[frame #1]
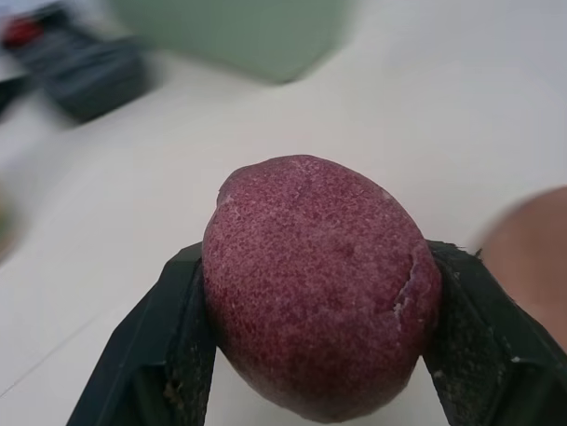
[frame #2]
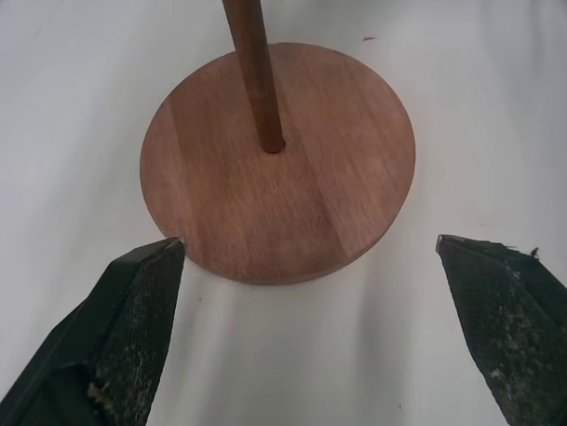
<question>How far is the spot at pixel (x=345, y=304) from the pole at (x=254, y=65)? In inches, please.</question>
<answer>4.2</answer>
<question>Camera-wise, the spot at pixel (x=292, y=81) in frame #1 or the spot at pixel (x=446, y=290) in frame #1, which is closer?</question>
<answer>spot at pixel (x=446, y=290) in frame #1</answer>
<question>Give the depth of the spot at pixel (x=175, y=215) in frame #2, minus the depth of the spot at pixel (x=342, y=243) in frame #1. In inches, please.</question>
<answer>4.3</answer>
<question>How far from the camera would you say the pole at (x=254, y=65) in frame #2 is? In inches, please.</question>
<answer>5.2</answer>
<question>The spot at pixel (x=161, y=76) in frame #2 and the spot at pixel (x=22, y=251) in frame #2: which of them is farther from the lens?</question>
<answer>spot at pixel (x=161, y=76) in frame #2</answer>
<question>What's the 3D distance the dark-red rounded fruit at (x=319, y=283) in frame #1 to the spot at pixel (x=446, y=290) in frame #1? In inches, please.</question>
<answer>1.1</answer>
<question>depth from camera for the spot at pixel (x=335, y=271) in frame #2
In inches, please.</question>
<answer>6.7</answer>
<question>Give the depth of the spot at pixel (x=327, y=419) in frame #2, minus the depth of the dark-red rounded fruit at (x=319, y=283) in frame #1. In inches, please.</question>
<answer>3.3</answer>
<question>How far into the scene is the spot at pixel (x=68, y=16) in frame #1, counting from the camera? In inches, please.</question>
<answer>15.1</answer>
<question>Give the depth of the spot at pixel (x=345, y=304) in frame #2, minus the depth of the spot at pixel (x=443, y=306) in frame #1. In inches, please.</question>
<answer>3.6</answer>
